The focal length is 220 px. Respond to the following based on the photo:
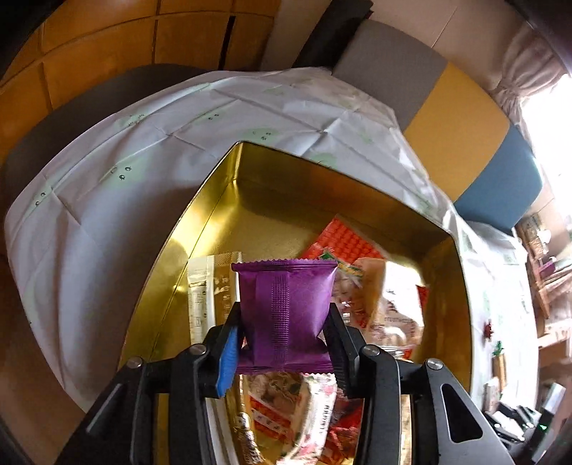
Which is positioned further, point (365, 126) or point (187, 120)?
point (365, 126)

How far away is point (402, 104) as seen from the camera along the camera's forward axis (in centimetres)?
61.4

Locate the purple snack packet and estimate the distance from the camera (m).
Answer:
(286, 311), 0.094 m

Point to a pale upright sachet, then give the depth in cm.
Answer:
(206, 290), 14.9 cm

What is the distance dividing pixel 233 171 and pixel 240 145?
0.031 metres

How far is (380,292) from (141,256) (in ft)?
0.638

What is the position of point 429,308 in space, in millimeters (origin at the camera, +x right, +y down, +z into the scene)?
(168, 67, 208)

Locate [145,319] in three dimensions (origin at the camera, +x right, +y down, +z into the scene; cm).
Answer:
(-8.4, 4.2, 11.0)

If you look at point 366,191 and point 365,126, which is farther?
point 365,126

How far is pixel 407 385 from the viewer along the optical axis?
2.40 inches

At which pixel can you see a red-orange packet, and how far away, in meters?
(343, 240), 0.204 meters

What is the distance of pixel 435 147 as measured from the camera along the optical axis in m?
0.649

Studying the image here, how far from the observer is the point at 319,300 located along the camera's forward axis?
97 mm

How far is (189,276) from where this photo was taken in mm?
157

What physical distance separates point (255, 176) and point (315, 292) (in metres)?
0.153

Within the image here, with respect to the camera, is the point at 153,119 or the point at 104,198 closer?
the point at 104,198

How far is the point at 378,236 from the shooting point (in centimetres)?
23.1

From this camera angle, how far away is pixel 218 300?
144 millimetres

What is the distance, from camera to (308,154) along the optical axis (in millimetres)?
275

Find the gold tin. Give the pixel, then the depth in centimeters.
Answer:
(200, 229), 17.6 centimeters

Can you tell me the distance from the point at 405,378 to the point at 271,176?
19.8 cm
